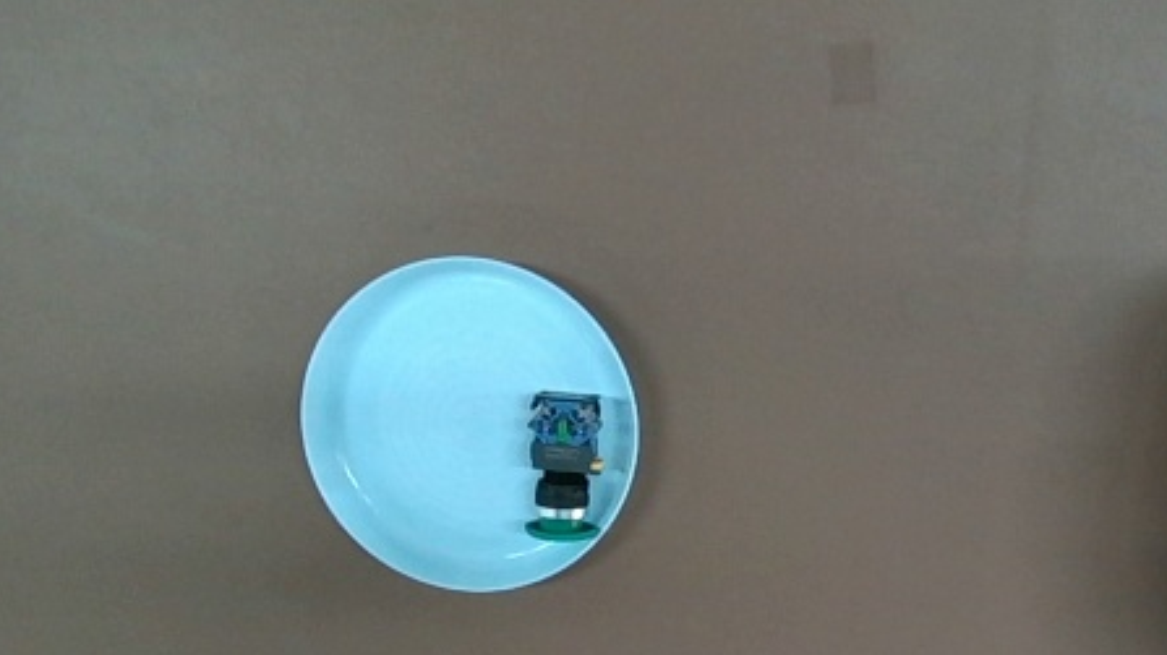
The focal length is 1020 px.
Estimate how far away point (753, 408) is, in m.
0.555
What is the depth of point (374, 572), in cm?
58.6
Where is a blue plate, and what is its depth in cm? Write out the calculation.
Position in the image: (426, 371)
Edges: (355, 538), (584, 309)
Size in pixels = √((584 − 355)² + (538 − 309)²) = 324 px
Real size ≈ 18.3 cm
Depth = focal length × real size ÷ size in pixels = 1020 × 18.3 ÷ 324 = 57.6 cm
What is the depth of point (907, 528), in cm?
56.6
